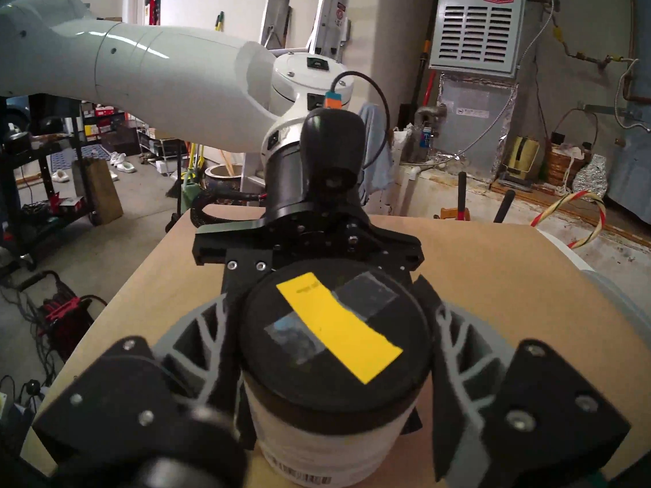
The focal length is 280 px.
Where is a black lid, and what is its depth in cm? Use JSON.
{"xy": [316, 396], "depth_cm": 7.0}
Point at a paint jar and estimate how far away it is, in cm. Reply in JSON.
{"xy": [328, 427], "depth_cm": 7.2}
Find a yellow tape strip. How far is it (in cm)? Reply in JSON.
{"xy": [359, 346], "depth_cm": 8.3}
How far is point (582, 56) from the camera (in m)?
1.147
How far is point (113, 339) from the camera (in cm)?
16.5
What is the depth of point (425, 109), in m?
1.327
